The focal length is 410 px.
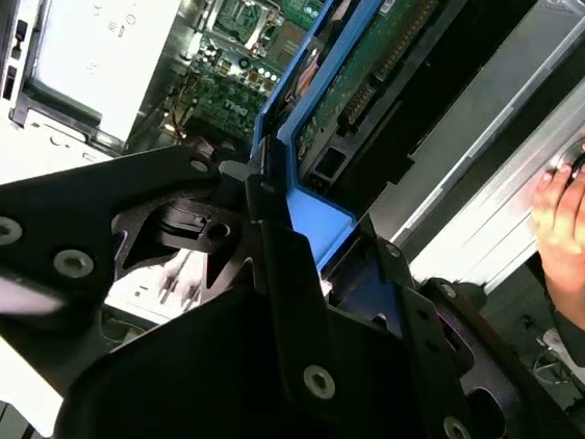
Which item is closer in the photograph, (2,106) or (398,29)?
(398,29)

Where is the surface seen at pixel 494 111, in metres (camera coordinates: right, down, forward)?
(0.152, -0.081, 0.312)

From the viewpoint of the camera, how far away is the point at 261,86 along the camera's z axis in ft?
1.42

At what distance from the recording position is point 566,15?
291mm

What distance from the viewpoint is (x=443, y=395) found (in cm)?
7.9

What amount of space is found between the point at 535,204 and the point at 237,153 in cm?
37.9

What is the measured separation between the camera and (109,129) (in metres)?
0.31

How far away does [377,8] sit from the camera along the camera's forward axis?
133mm

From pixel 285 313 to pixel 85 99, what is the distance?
0.29 metres

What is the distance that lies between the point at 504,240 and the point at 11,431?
129.7 cm

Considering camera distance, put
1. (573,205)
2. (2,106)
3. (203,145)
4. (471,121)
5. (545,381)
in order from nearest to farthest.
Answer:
(2,106) < (471,121) < (203,145) < (573,205) < (545,381)

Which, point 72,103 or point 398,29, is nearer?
point 398,29

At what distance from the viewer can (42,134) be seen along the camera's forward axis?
29.6cm

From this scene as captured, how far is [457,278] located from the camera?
1.987 feet

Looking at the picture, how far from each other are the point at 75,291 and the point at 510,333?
2.09 m

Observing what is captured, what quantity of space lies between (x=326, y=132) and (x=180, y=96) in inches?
13.40

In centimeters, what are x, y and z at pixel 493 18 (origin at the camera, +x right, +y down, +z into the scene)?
(5.4, -5.4, 11.0)

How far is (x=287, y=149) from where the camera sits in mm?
153

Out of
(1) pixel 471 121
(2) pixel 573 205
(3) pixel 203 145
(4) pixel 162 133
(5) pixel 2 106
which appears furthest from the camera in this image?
(2) pixel 573 205

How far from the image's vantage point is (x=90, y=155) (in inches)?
12.03

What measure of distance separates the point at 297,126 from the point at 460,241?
47.8 cm

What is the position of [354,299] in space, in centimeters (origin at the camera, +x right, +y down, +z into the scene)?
(1.9, 2.4, 12.5)
